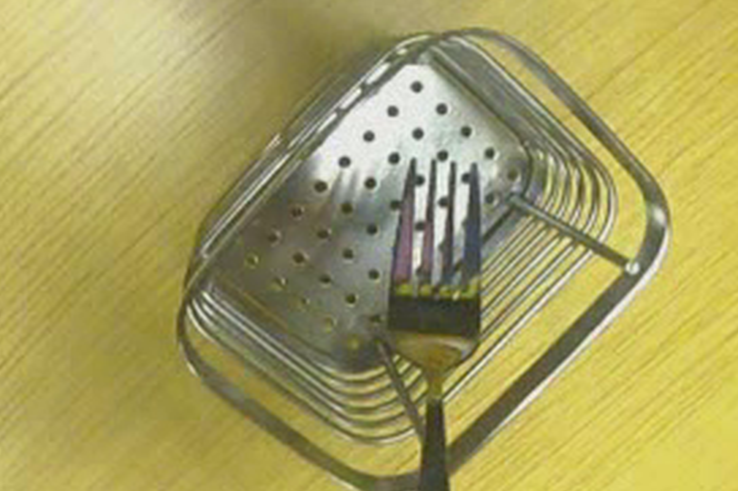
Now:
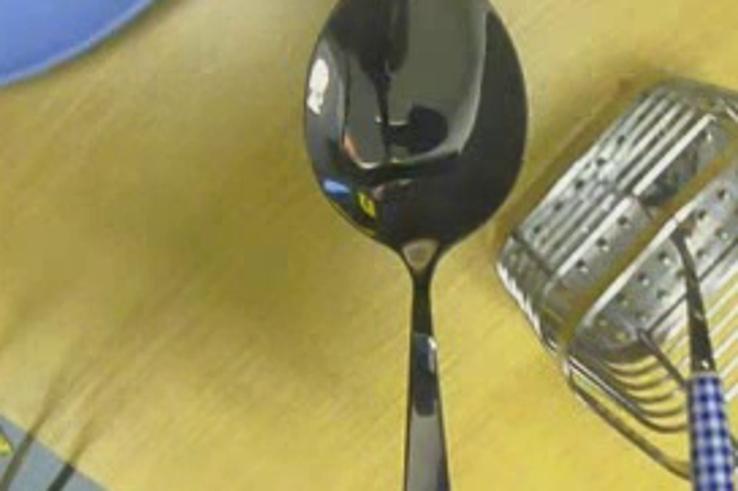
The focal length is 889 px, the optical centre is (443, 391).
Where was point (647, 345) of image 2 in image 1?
[374, 354]
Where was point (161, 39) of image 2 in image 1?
out of view
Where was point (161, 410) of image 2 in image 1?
out of view
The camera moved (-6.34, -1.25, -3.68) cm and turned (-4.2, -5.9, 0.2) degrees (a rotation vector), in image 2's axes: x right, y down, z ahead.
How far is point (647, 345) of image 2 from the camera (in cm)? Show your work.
Match in image 1: (374, 354)
Lens distortion: too large to triangulate
Depth ≈ 31.4 cm
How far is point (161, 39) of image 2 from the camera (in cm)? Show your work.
Match in image 1: out of view, so can't triangulate
Depth ≈ 25.3 cm
